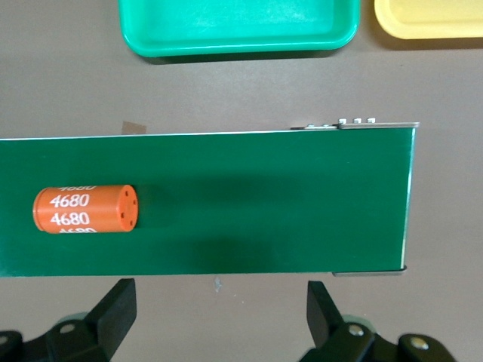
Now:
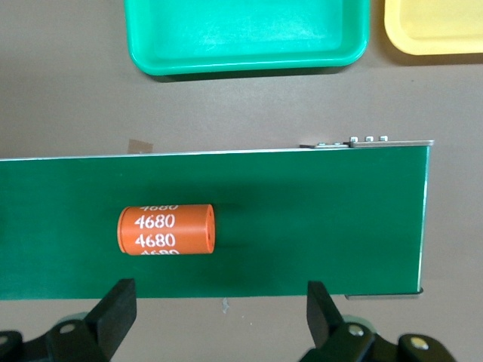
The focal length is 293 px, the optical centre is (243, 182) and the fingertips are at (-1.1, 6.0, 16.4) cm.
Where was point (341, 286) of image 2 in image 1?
[328, 264]
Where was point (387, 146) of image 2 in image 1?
[374, 128]
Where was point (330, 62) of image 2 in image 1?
[321, 46]
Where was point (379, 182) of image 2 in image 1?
[366, 163]
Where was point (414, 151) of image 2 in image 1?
[400, 133]
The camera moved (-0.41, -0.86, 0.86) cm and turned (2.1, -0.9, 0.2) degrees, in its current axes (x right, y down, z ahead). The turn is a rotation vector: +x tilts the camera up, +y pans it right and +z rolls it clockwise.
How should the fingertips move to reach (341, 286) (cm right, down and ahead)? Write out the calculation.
Same point in image 1: (328, 264)
Lens distortion: small, but the parallax is too slight for a reliable depth
Estimated depth ≈ 29.3 cm
Right of the camera ≈ 9.9 cm
Down from the camera ≈ 10.6 cm
Offset = (right, down, depth) − fingertips = (9.9, 10.6, 29.3) − (-1.1, 6.0, 16.4) = (11.0, 4.6, 12.9) cm
If I closed now, would that point be between the fingertips? no
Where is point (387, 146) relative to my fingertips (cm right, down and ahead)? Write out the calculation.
Same point in image 1: (374, 128)
Lens distortion: small
Without the rotation = (374, 128) rotated by (-2.1, 0.9, -0.2) degrees = (379, 138)
Shift in x = 379 − 387 = -8 px, too small to triangulate
Estimated depth ≈ 27.1 cm
Right of the camera = (x − centre x) × depth ÷ focal length = (387 − 243) × 27.1 ÷ 293 = 13.3 cm
Down from the camera = (y − centre y) × depth ÷ focal length = (146 − 182) × 27.1 ÷ 293 = -3.3 cm
Offset = (right, down, depth) − fingertips = (13.3, -3.3, 27.1) − (-1.1, 6.0, 16.4) = (14.4, -9.3, 10.7) cm
If I closed now, would that point be between the fingertips? no
